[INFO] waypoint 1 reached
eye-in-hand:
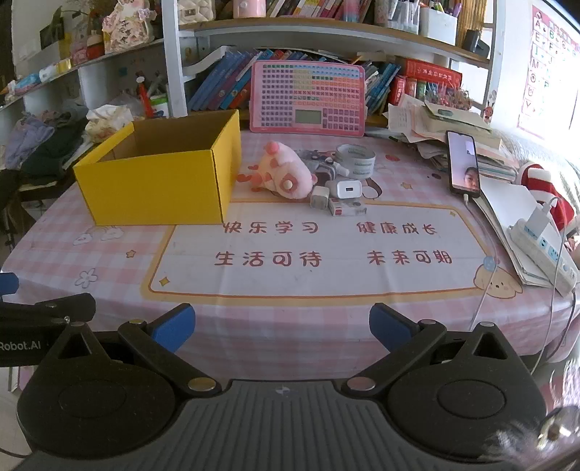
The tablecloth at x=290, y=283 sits 0.314 m from the camera.
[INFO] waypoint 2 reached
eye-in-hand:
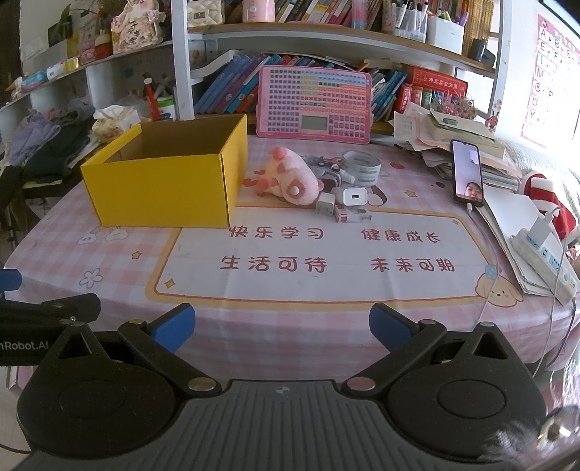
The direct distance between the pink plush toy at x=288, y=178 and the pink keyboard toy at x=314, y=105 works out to 0.384 m.
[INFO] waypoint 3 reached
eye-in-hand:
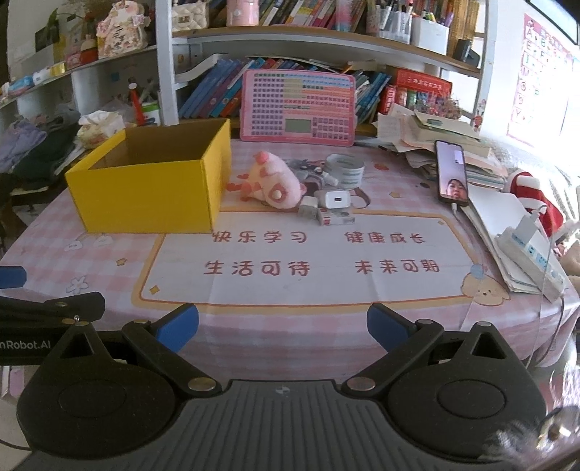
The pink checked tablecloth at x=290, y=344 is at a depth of 0.282 m.
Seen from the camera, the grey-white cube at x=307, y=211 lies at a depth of 0.425 m.
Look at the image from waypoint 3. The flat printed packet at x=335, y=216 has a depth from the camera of 0.415 m.
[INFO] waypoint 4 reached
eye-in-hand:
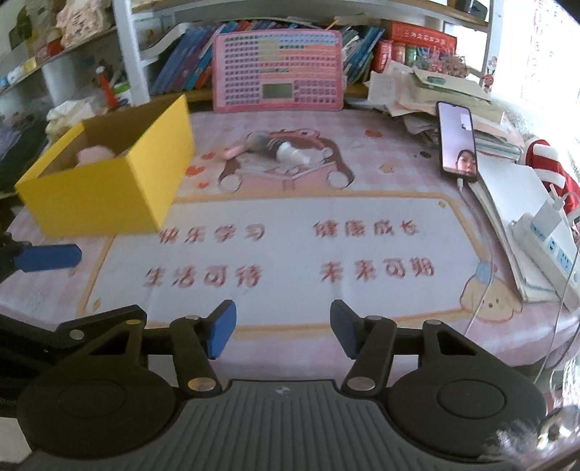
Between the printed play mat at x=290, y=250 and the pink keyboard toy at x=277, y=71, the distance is 0.486 m.
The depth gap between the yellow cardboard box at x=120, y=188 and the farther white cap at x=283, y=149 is 0.138 m.
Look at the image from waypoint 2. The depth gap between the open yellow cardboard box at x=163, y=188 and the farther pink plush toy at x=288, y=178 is 0.061 m.
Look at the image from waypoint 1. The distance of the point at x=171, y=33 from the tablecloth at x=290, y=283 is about 0.714 m.
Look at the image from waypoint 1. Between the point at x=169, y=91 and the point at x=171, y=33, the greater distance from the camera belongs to the point at x=169, y=91.
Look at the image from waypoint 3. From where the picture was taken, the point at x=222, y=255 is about 0.363 m away.
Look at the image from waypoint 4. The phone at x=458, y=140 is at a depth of 0.385 m.
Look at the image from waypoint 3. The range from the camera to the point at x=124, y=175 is 0.322 m.
